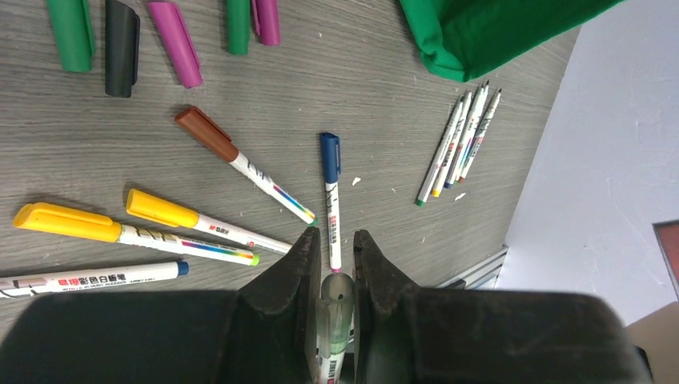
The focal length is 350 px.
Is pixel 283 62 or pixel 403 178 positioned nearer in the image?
pixel 283 62

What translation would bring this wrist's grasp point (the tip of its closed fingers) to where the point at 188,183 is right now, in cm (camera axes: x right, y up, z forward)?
(-9.0, 2.4, 6.1)

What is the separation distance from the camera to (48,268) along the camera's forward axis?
17.5cm

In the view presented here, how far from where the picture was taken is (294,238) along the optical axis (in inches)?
11.48

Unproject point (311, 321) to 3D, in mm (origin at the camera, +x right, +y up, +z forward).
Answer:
(-8, -35, 94)

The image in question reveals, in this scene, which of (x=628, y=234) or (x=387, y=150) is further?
(x=628, y=234)

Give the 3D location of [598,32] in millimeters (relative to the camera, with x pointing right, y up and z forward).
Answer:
(449, 281, 593)

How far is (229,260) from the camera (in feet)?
0.790

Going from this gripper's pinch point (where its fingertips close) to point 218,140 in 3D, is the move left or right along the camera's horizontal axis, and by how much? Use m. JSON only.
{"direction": "left", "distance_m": 0.068}

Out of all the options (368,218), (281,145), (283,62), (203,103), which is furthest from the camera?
(368,218)

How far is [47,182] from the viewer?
0.162 meters

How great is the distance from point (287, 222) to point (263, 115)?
0.091 m

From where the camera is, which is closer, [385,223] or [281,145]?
[281,145]

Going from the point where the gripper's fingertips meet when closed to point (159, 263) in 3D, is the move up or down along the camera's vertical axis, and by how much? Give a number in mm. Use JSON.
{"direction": "down", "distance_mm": 26}

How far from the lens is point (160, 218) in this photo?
19.7 centimetres

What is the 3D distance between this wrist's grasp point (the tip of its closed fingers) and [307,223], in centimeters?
14.8

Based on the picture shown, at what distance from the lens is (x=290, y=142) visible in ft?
0.828

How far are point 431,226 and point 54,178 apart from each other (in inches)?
15.64

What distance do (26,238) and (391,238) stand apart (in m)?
0.320

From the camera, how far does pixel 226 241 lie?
24.3 centimetres

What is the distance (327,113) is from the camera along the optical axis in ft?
0.875

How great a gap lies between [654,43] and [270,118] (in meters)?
0.660

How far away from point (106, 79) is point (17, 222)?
7.6cm

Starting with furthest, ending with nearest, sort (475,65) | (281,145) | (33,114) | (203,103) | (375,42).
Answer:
1. (475,65)
2. (375,42)
3. (281,145)
4. (203,103)
5. (33,114)

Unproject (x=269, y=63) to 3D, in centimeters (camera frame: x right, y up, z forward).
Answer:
(-4.5, 8.3, 21.9)

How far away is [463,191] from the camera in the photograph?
0.495 m

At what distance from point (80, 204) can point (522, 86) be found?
0.550 metres
